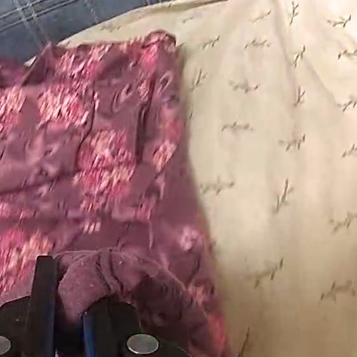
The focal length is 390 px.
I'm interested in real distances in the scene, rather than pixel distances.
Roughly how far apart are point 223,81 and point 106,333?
0.978 ft

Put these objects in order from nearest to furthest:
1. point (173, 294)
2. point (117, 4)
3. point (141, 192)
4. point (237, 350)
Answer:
point (173, 294), point (237, 350), point (141, 192), point (117, 4)

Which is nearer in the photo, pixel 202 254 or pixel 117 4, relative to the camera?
pixel 202 254

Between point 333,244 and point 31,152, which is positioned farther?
point 31,152

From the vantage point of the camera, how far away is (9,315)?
0.085 metres

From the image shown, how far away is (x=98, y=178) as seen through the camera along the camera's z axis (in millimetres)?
324

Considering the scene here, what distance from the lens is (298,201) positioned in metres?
0.277

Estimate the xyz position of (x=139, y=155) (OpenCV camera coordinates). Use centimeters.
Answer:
(-3.2, -1.9, 32.6)

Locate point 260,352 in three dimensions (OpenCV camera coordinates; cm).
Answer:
(5.7, 10.6, 22.6)

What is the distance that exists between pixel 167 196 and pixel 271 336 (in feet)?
0.429

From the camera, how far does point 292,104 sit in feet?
1.055

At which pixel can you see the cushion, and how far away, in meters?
(343, 177), 0.282 meters

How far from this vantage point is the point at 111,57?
1.207 feet

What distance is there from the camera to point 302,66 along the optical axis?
0.343 m

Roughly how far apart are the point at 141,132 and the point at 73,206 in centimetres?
8.6

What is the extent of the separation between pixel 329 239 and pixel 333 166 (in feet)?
0.190

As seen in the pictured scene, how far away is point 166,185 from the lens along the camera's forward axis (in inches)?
12.05

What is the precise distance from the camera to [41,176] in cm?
33.0
